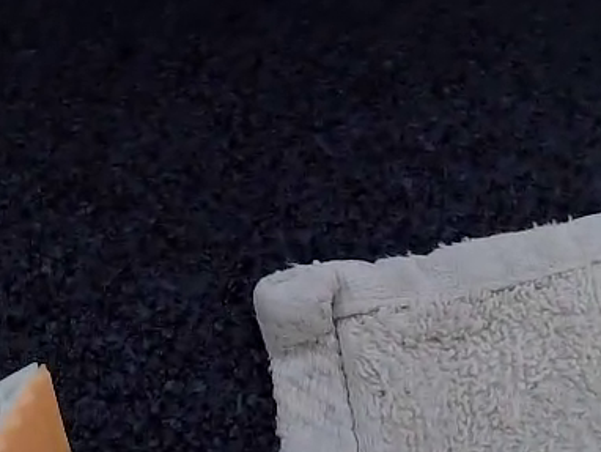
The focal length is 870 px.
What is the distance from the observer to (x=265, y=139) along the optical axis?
0.159 metres

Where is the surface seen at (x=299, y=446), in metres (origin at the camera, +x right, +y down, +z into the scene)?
(0.000, 0.034, 0.129)

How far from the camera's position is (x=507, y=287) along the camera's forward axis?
0.145 m

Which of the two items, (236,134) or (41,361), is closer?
(41,361)

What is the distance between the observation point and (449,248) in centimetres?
14.8

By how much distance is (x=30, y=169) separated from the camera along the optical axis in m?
0.154

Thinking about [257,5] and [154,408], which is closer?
[154,408]

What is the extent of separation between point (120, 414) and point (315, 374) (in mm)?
32

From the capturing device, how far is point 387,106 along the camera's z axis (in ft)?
0.537

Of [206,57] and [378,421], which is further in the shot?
[206,57]

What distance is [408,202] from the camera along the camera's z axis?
15.4 cm

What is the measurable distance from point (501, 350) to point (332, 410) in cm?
3.0

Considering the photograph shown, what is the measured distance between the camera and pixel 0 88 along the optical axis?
0.162m

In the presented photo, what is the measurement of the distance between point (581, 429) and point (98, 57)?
115 mm

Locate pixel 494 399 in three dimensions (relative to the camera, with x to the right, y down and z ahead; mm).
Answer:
(31, 28, 137)

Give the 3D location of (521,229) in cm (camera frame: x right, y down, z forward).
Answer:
(4.0, 0.0, 15.2)

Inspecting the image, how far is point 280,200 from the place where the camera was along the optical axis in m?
0.153

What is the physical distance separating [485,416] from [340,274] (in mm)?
33

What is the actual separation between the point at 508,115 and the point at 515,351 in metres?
0.049

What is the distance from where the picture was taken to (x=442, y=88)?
16.7 centimetres

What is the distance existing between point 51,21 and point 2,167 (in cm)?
3.7
